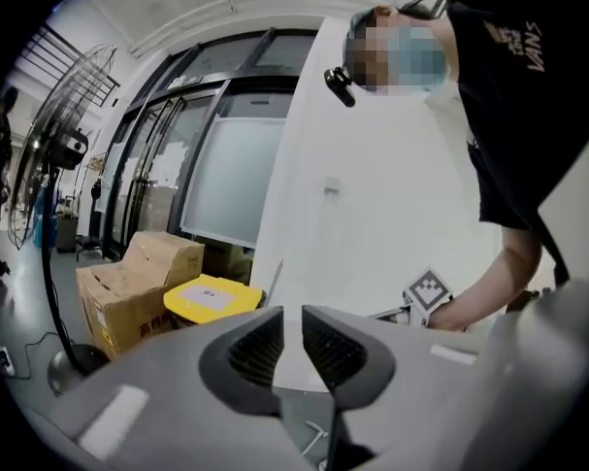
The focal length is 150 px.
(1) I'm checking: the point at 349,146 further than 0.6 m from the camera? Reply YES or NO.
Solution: YES
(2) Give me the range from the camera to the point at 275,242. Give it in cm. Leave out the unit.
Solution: 81.5
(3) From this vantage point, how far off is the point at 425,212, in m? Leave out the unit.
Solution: 0.799
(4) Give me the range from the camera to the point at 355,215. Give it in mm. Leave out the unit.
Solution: 820
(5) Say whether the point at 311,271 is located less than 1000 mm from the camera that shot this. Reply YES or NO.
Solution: YES
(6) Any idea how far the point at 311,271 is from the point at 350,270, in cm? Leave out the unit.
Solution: 23.0
